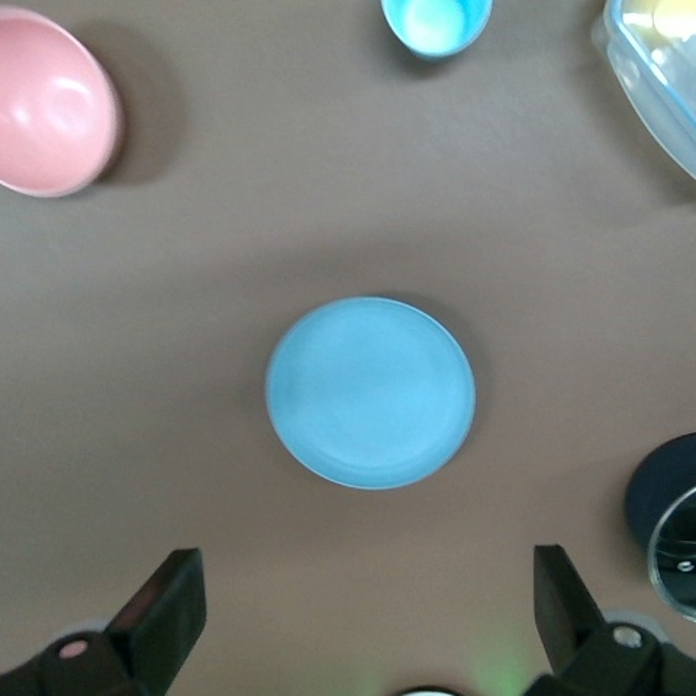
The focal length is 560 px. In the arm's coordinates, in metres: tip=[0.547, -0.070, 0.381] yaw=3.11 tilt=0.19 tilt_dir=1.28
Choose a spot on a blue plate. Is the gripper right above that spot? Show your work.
Blue plate: pixel (370, 387)
Spot straight below the gripper: (412, 292)
Error right in the picture ≈ -0.043 m
Error up in the picture ≈ -0.097 m
Picture right, in the arm's axes = (cos(yaw), sin(yaw)) = (cos(3.11), sin(3.11)) = (-1.000, 0.032)
Picture up, in the arm's axes = (-sin(yaw), cos(yaw)) = (-0.032, -1.000)
Move = error right * picture right + error up * picture up = -0.043 * (-1.000, 0.032) + (-0.097) * (-0.032, -1.000) = (0.046, 0.096) m
Target = tip + move = (0.547, -0.070) + (0.046, 0.096) = (0.593, 0.026) m
Length of the move = sqrt(0.046^2 + 0.096^2) = 0.106 m
Lined up (within 0.02 m)? 0.106 >= 0.02, so no
